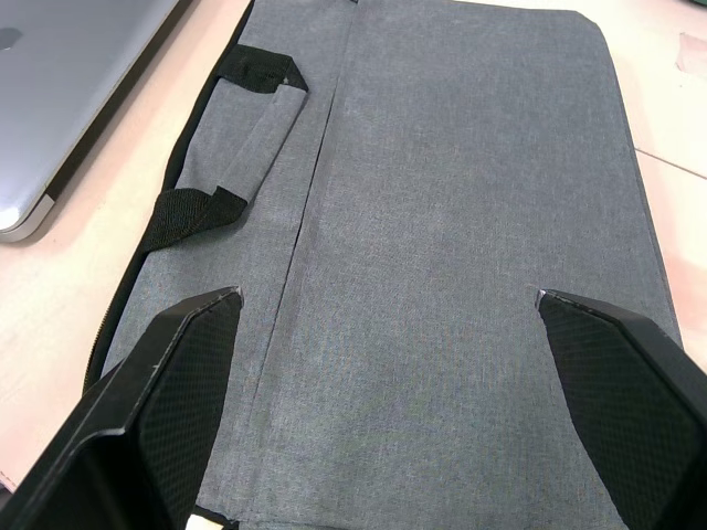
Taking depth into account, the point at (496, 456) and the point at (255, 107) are 235 mm apart.
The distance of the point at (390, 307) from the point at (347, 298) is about 21 mm.
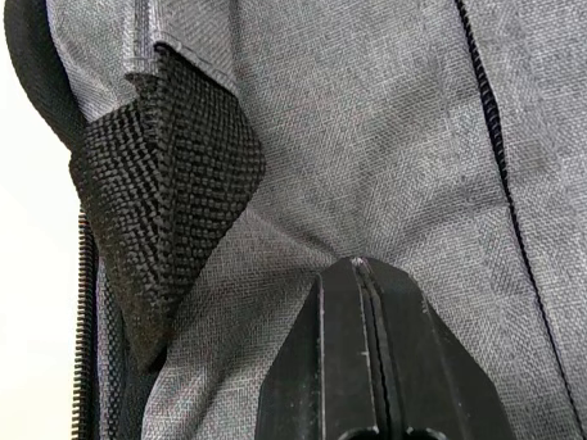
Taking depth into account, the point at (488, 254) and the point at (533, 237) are 9 mm apart.
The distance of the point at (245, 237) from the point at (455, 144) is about 43 mm.
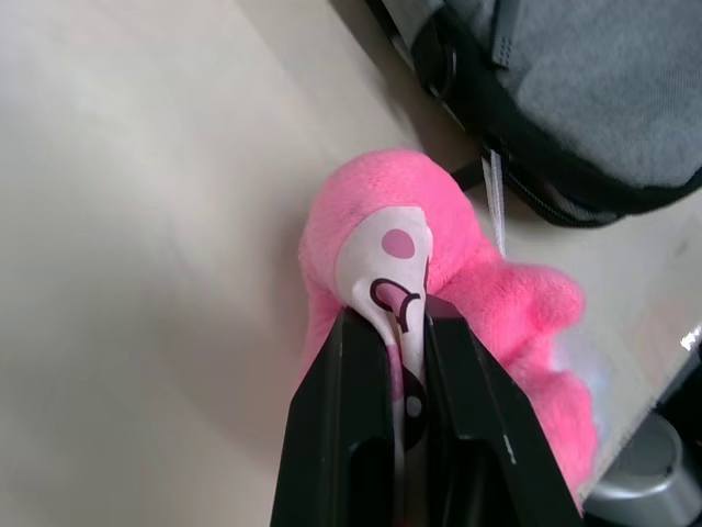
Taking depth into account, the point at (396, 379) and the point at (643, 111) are 156 mm apart.
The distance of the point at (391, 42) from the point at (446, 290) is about 103 mm.
